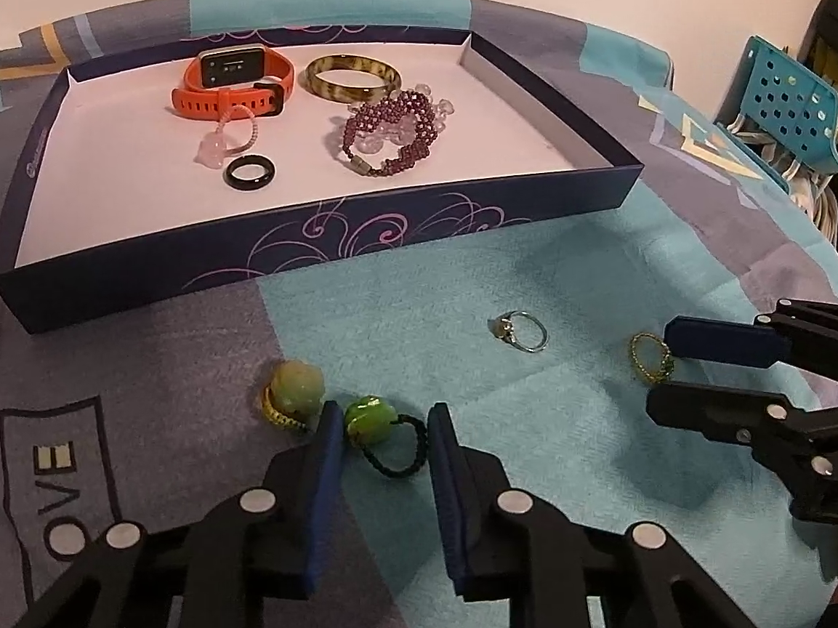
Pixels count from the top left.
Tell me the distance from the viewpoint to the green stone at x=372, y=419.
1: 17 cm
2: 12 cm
2: 12 cm
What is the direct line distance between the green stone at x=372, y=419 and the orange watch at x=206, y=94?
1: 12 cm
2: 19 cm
2: 19 cm
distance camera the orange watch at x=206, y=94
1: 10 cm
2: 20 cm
2: 20 cm
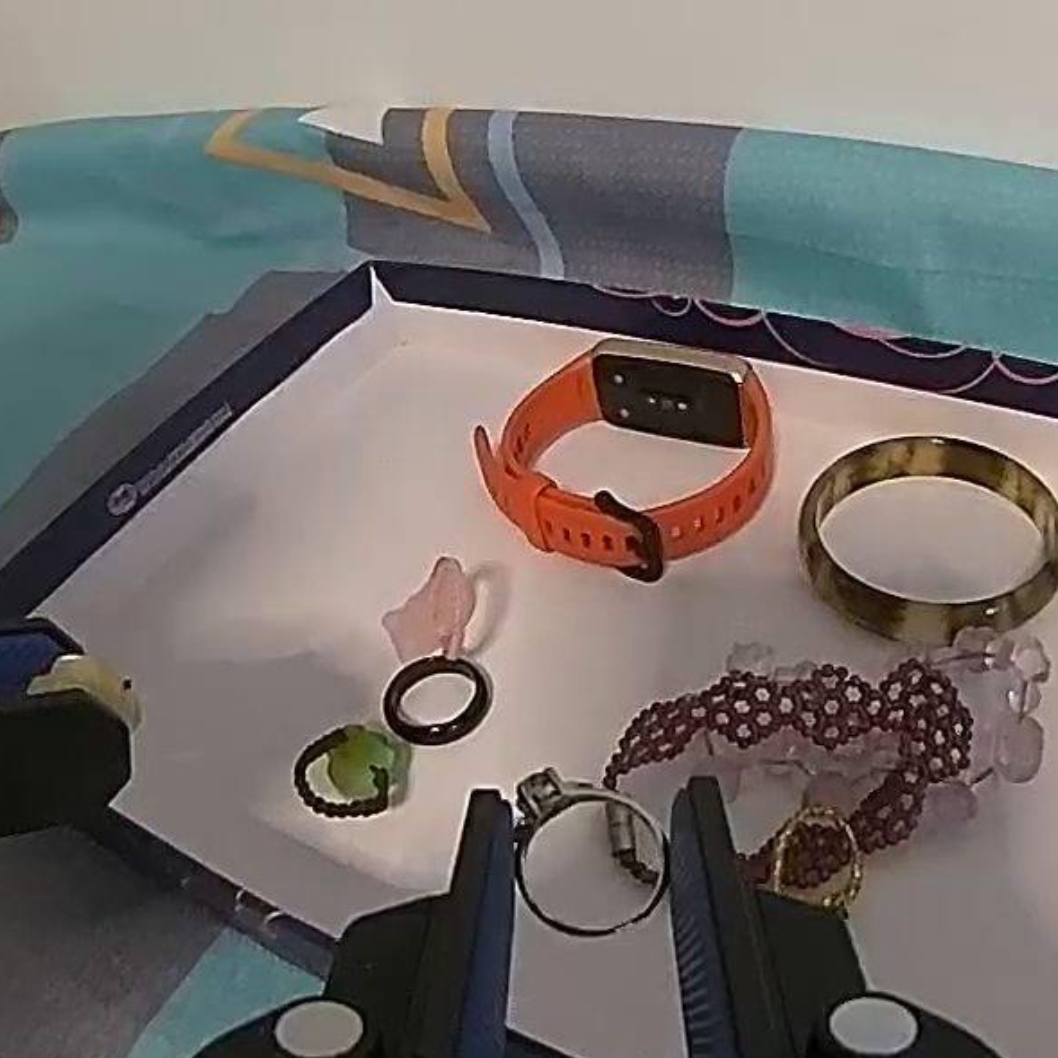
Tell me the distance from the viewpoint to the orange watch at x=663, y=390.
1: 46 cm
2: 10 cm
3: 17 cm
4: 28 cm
4: 28 cm
